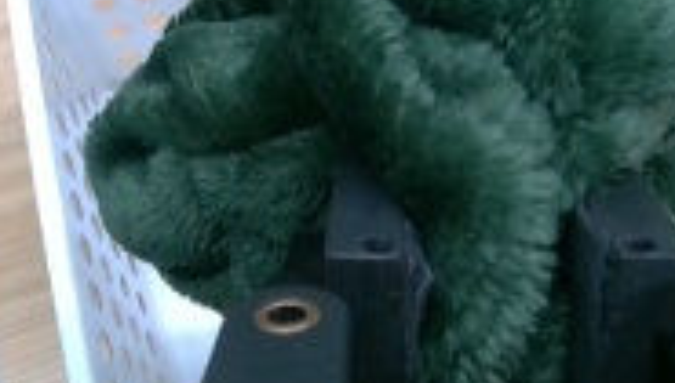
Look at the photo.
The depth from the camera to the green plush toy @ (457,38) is 0.080 meters.
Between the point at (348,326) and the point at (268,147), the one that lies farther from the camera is the point at (268,147).
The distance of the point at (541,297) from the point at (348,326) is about 0.023 meters.
